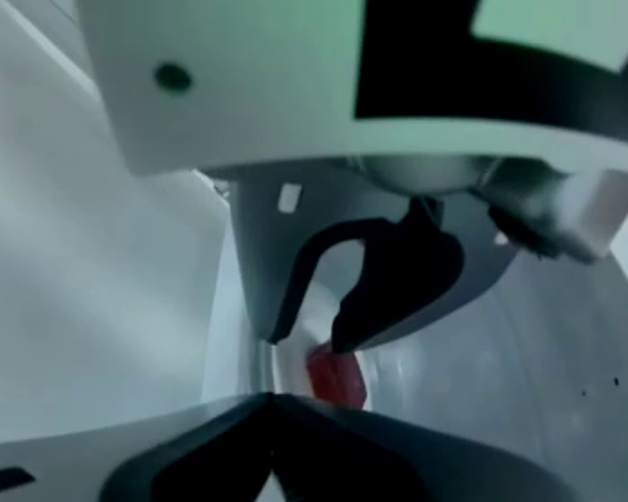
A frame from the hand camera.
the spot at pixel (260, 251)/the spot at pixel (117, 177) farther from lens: the spot at pixel (117, 177)
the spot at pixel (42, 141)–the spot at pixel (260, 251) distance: 14.6 cm
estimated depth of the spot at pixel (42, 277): 8.9 cm
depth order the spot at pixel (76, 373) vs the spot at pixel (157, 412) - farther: the spot at pixel (157, 412)
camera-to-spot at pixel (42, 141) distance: 10.1 cm
